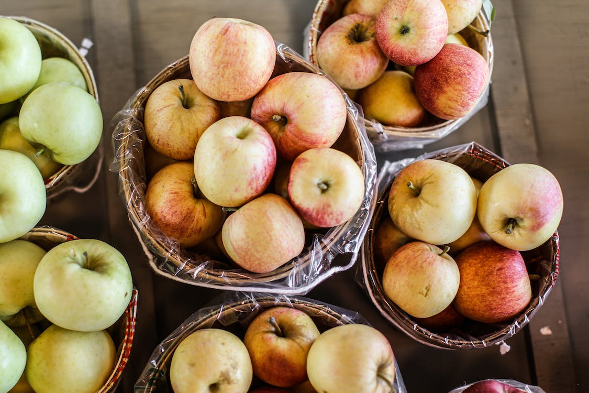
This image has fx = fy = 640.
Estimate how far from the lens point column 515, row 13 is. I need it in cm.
~71.5 cm

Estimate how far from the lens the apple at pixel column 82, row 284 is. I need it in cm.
~48.3 cm

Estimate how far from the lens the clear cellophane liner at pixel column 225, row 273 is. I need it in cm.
~52.1 cm

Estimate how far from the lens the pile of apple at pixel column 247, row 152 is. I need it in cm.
~48.3 cm

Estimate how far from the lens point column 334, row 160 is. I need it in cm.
~49.4 cm

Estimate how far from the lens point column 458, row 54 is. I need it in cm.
~57.4 cm

